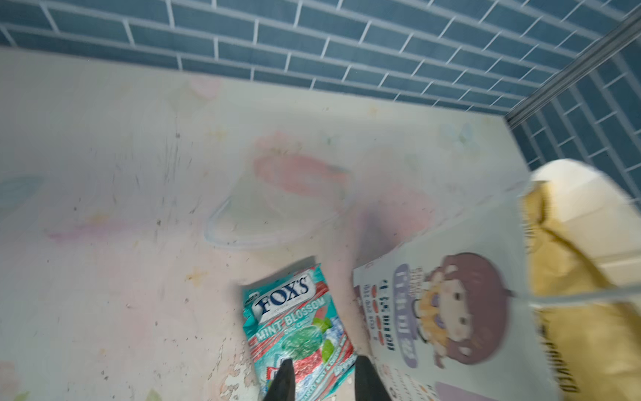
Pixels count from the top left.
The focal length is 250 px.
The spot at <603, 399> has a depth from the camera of 18 cm.
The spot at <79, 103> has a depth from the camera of 37 cm.
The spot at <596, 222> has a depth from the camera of 21 cm.
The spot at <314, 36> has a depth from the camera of 47 cm.
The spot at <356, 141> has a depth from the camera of 52 cm.
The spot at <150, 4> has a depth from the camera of 39 cm.
